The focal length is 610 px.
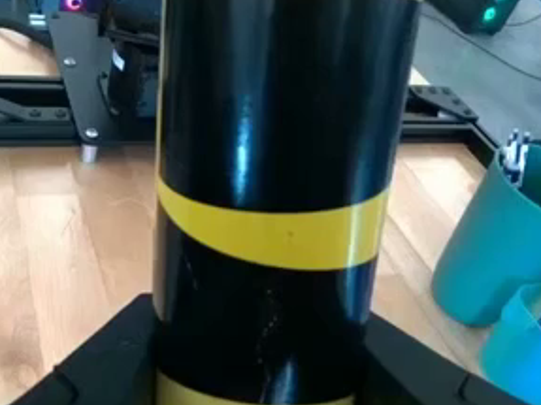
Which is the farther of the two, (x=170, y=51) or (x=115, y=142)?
(x=115, y=142)

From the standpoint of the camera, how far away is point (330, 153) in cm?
7.5

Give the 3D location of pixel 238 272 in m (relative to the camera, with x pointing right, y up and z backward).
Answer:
(-0.004, -0.009, -0.078)

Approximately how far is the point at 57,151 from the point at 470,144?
1.438 ft

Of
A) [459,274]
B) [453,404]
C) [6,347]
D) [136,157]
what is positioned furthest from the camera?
[136,157]

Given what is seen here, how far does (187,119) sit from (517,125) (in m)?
2.934

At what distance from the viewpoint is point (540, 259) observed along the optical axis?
41.6 centimetres

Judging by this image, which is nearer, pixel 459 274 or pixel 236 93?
pixel 236 93

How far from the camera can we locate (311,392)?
0.273 ft

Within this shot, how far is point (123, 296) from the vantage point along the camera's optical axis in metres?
0.395

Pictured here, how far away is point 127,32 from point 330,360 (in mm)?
417

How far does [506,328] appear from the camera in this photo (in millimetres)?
428

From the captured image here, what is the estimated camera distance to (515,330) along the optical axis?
42.1cm

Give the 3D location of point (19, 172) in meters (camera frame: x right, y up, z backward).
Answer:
(-0.192, 0.023, -0.449)

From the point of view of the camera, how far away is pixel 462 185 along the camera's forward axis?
0.630 metres

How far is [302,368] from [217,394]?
12 millimetres

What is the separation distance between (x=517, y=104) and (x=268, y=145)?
311.4 centimetres

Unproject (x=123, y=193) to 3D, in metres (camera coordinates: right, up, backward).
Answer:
(-0.115, 0.007, -0.467)

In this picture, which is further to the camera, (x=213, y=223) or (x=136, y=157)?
(x=136, y=157)

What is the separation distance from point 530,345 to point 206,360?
376 millimetres

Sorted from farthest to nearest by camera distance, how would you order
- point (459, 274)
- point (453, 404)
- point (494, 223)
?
point (459, 274), point (494, 223), point (453, 404)

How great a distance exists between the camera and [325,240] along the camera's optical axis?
0.258ft

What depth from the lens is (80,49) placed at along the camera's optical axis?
556 millimetres
